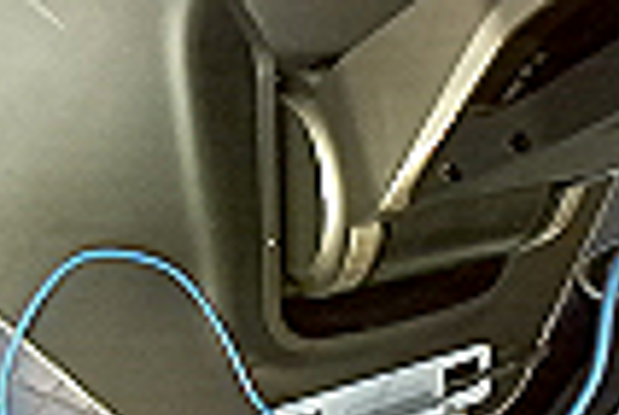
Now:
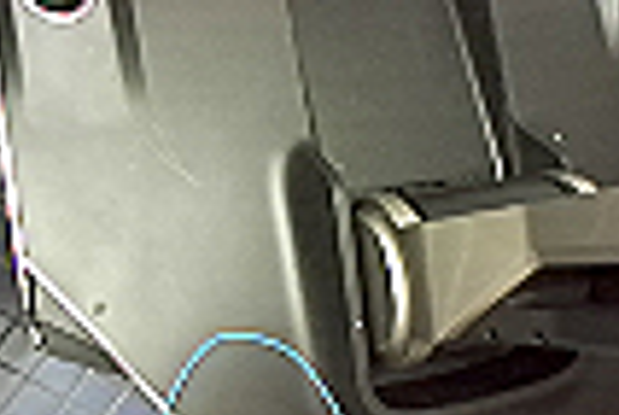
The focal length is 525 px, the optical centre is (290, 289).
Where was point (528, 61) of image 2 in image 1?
out of view
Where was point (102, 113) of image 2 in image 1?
out of view
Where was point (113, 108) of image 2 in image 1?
out of view
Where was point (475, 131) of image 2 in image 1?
out of view
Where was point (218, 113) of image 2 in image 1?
out of view
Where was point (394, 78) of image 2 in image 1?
out of view
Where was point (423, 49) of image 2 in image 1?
out of view
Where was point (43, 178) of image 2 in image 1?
out of view
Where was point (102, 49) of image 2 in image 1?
out of view
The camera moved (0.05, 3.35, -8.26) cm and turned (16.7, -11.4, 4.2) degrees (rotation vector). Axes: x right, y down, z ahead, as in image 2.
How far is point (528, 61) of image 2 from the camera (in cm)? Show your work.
Same point in image 1: out of view, so can't triangulate
Estimated depth ≈ 47.3 cm
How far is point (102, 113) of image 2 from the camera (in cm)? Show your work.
Same point in image 1: out of view, so can't triangulate
Estimated depth ≈ 37.7 cm
